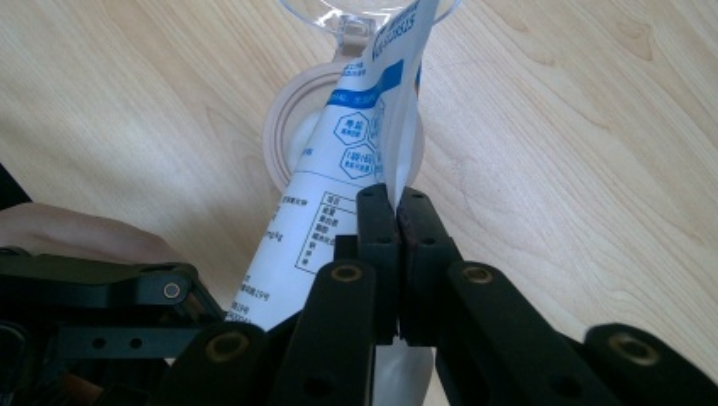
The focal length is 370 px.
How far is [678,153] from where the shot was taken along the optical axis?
0.920 ft

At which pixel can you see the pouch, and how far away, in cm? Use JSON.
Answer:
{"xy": [356, 170], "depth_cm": 13.4}

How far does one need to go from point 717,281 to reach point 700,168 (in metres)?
0.09

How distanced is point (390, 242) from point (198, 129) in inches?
9.15

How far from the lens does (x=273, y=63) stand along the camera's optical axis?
271 millimetres

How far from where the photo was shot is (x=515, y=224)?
275mm

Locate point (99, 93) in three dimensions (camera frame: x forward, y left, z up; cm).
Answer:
(26.7, 18.9, 8.0)

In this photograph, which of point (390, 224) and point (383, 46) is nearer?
point (390, 224)

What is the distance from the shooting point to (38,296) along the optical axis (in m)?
0.09

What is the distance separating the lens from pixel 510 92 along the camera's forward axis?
0.909ft

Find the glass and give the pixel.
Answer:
(373, 14)

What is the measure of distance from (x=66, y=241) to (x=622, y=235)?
348 mm

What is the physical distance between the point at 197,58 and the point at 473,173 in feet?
0.72

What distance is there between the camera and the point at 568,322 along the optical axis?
27.5 centimetres

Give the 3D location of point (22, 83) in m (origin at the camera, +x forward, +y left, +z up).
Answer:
(0.265, 0.243, 0.086)

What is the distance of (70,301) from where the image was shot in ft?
0.29

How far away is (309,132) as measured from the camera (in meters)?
0.19

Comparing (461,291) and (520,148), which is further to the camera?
(520,148)

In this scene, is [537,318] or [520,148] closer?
[537,318]
